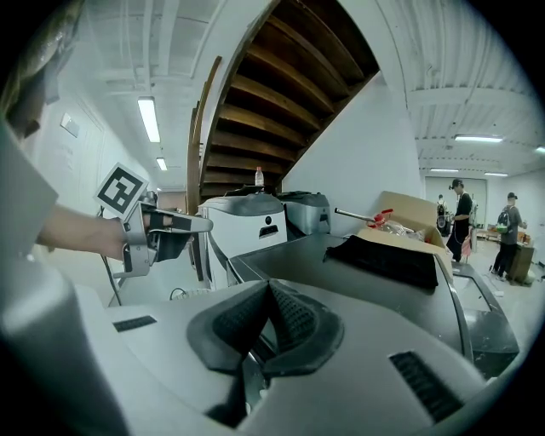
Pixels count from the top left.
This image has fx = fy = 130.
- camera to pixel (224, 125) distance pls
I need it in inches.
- 40.0 inches from the camera.
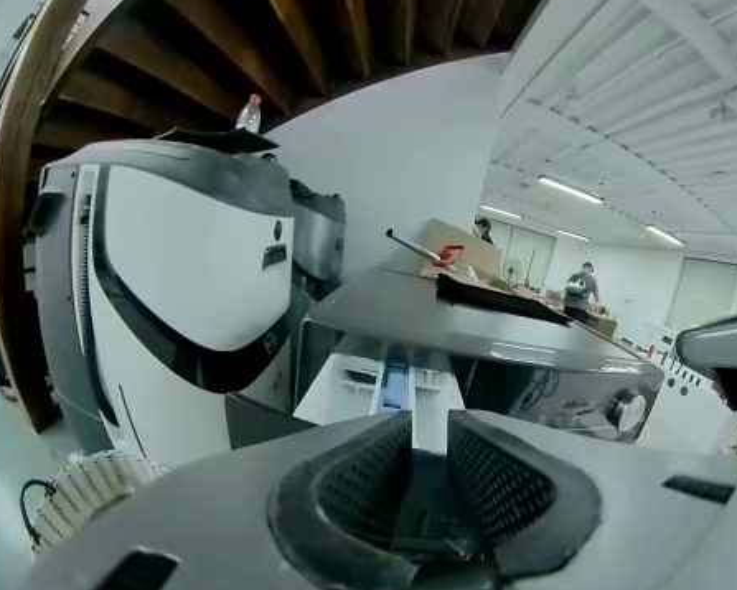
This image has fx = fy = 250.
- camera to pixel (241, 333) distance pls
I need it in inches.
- 21.0 inches from the camera.
